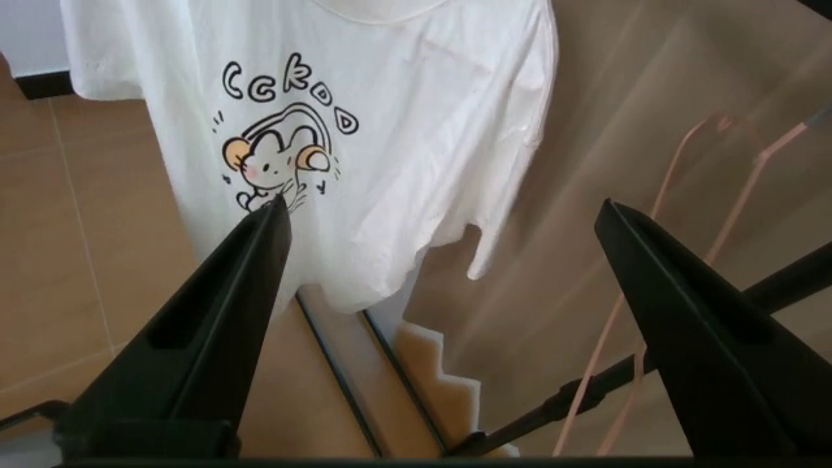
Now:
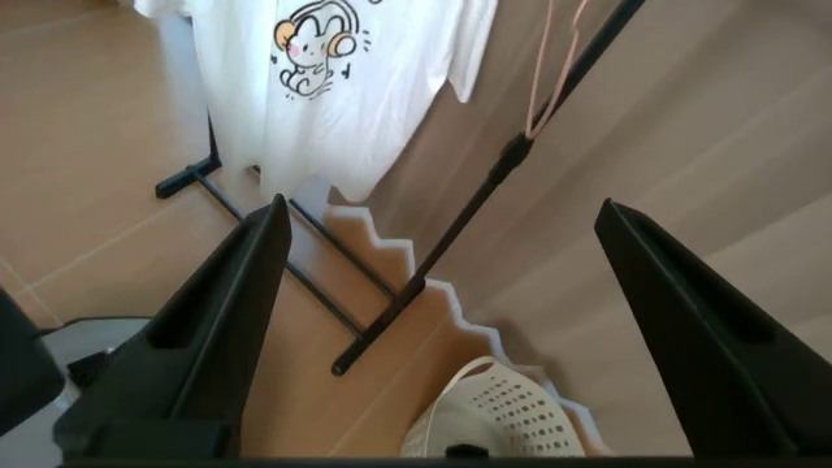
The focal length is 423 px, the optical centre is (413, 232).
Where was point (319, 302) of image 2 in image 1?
[361, 429]
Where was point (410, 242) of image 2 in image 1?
[477, 384]
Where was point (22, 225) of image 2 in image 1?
[130, 285]
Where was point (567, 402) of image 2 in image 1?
out of view
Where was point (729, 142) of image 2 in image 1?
out of view
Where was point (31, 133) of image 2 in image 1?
[168, 203]
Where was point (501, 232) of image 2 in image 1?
[576, 423]
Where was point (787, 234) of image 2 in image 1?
out of view
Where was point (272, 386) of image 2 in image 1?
out of view
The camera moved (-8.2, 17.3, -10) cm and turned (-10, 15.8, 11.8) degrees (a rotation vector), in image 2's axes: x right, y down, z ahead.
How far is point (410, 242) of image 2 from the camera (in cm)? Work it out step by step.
Match in image 1: (477, 384)
Lens distortion: small
Corrected for the turn = (477, 384) rotated by (10, -15.8, -11.8) degrees = (381, 300)
Shift in y = 300 - 242 = 58 px
Pixels from centre = 300 - 232 = 68 px
Depth = (focal length × move down - pixels from centre × move ahead) / shift = (423 × 17.3 - 68 × (-10)) / 58 = (7317.9 - (-680)) / 58 = 7997.9 / 58 = 137.9 cm
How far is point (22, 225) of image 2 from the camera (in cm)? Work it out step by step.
Match in image 1: (130, 285)
Lens distortion: small
Corrected for the turn = (130, 285) rotated by (10, -15.8, -11.8) degrees = (-57, 300)
Shift in x = -57 - 22 = -79 px
Pixels from centre = -57 - 413 = -470 px
Depth = (focal length × move right - pixels from centre × move ahead) / shift = (423 × (-8.2) - (-470) × (-10)) / (-79) = (-3468.6 - 4700) / (-79) = -8168.6 / (-79) = 103.4 cm
